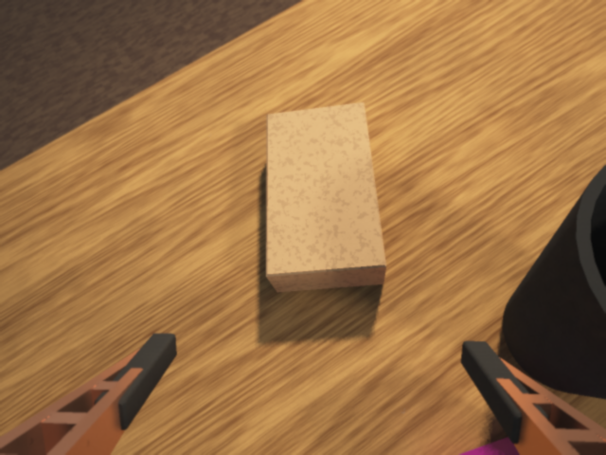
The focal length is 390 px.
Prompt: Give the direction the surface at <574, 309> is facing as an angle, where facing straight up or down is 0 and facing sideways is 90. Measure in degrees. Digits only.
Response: 84

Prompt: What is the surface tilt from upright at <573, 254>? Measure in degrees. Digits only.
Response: 6

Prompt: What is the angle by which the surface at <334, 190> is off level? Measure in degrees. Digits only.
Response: 0

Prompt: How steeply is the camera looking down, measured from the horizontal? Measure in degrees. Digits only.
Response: 64

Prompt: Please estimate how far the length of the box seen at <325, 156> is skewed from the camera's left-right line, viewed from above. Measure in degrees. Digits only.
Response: 88

